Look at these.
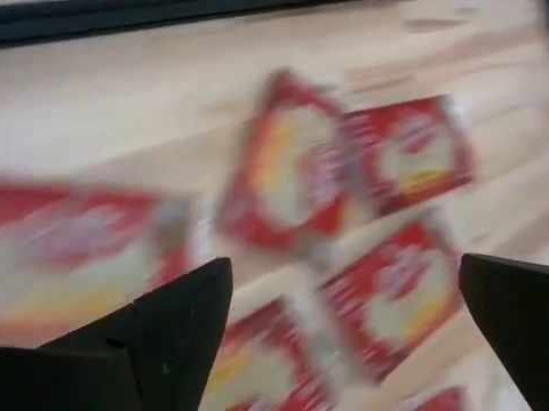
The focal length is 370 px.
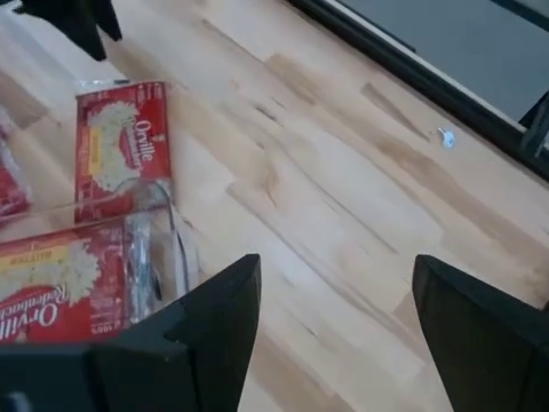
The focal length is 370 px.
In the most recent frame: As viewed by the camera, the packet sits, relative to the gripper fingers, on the left.
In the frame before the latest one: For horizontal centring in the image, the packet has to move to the left.
